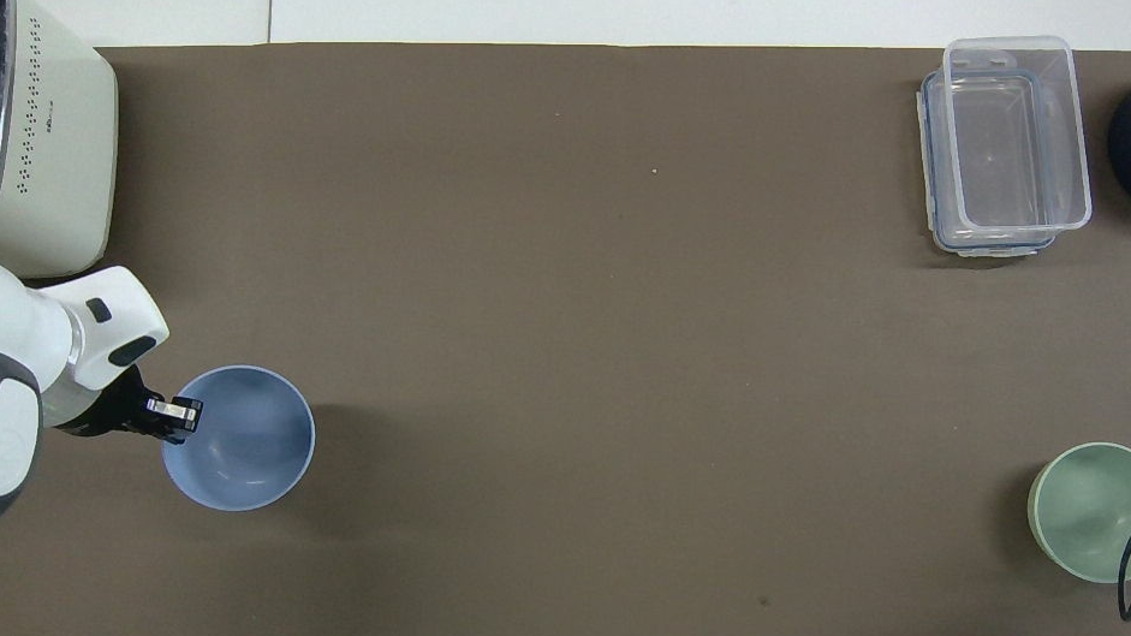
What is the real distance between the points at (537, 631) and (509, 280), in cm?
36.6
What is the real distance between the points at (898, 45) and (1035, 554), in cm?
56.0
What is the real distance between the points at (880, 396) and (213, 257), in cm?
71.8
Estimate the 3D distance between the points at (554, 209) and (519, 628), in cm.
43.8
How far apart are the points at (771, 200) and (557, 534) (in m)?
0.42
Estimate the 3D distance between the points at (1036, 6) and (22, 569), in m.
1.23
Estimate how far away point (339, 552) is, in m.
0.84
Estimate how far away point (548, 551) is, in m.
0.84
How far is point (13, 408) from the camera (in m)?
0.48
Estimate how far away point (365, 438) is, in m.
0.85
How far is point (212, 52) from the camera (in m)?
0.91
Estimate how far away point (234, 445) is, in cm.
80.3
